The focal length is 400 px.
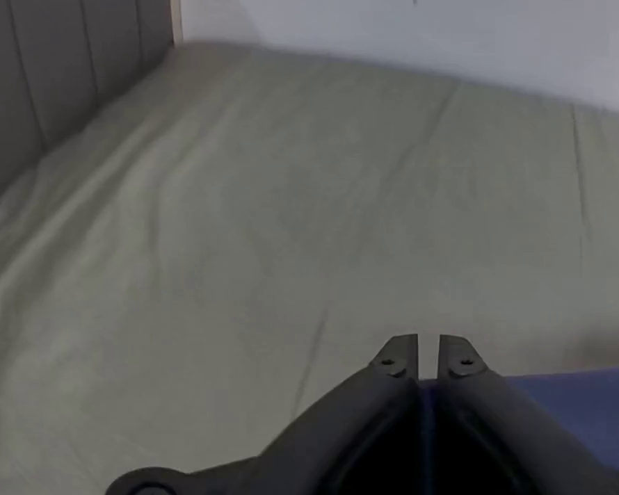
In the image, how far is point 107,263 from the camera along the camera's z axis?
1.509ft

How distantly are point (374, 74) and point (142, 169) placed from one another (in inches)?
20.59

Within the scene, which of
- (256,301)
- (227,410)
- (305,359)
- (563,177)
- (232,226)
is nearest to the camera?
(227,410)

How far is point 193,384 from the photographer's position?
1.214 feet

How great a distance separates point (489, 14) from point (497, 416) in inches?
35.44

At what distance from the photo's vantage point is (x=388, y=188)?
1.788 ft

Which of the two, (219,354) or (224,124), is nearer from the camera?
(219,354)

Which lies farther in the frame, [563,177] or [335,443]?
[563,177]

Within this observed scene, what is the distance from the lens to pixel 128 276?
1.478 feet

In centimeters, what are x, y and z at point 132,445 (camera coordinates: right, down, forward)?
(-17.4, 18.5, 32.9)

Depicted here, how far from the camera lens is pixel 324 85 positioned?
0.75m

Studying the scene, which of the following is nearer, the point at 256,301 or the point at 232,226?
the point at 256,301

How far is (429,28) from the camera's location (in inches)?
30.16

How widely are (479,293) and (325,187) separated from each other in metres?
0.25

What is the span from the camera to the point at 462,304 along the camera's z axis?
1.366ft

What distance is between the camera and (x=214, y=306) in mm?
427

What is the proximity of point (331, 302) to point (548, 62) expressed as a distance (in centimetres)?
77.8

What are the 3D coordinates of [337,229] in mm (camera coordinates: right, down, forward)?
(35, -23, 495)

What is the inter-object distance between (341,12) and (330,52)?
0.347 feet

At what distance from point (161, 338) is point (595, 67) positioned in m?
1.02

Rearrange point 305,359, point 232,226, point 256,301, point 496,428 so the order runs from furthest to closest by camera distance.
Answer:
point 232,226, point 256,301, point 305,359, point 496,428

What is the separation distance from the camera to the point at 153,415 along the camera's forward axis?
349 millimetres

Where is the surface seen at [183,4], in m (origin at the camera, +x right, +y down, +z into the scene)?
(-0.366, -0.591, 0.875)
